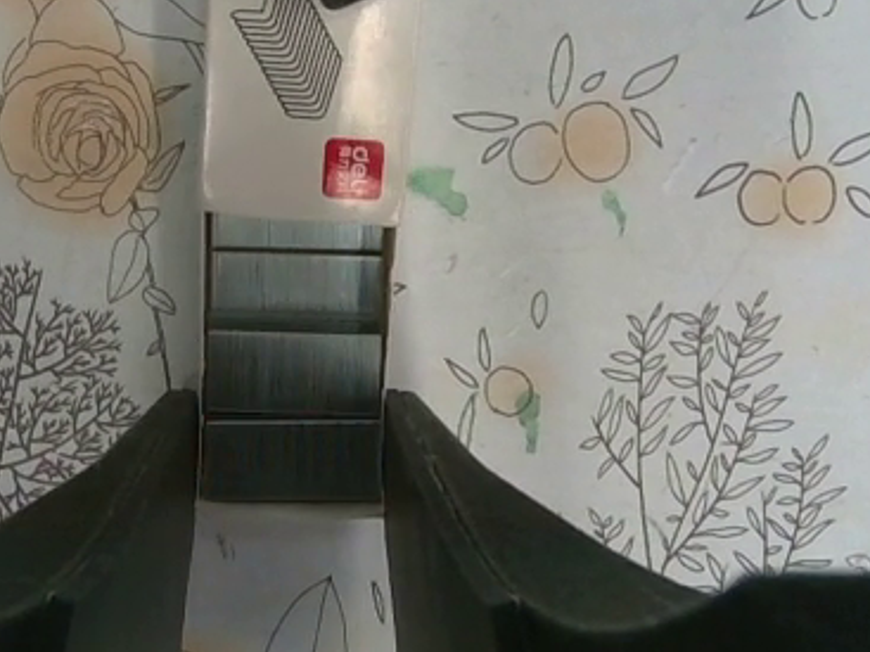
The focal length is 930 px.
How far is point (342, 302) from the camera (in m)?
0.139
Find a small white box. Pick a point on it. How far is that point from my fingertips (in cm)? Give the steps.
Where the fingertips would meet: at (290, 412), depth ≈ 14.9 cm
Small white box: at (311, 81), depth ≈ 12.9 cm
Forward = object depth - fingertip depth = 12.9 - 14.9 = -2.0 cm
Right of the fingertips ≈ 0.3 cm
Down from the fingertips ≈ -4.8 cm
Distance = √(forward² + right² + down²) = √((-2.0)² + 0.3² + (-4.8)²) = 5.2 cm
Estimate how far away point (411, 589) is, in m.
0.103
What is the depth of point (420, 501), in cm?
9.7
